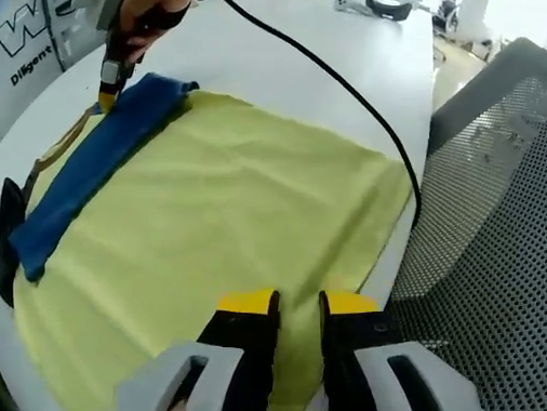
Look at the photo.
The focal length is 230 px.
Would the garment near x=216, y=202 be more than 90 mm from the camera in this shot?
yes

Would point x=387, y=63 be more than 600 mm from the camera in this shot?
no

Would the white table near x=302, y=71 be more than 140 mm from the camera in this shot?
yes

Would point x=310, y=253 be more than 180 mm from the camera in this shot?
no

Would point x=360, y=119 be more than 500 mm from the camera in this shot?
no

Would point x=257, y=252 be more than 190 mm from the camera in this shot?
no

